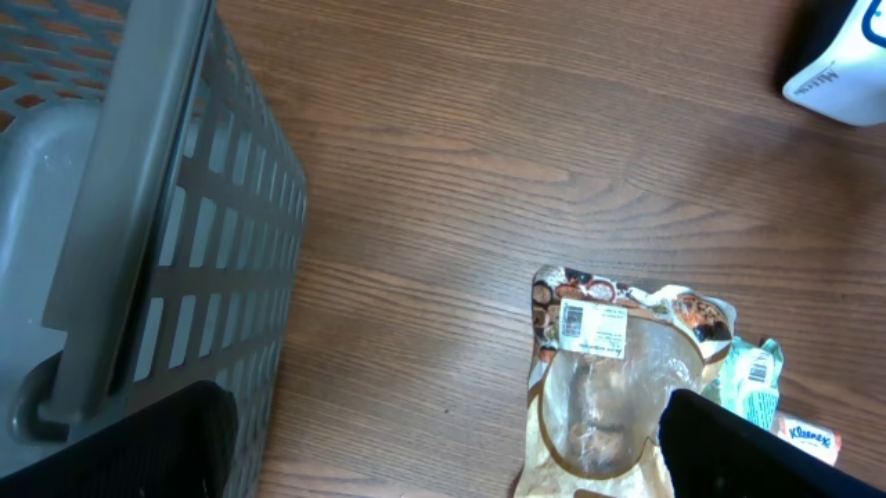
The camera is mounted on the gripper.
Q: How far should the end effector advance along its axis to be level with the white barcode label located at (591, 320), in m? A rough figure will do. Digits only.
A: 0.21
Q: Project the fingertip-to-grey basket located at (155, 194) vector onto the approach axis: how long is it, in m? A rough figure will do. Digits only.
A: 0.03
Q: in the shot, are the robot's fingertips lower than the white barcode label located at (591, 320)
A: yes
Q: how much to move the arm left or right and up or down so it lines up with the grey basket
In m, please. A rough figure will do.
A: 0.07 to the left, 0.04 up
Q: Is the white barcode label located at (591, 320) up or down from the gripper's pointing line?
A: down
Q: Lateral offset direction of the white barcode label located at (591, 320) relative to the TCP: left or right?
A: right
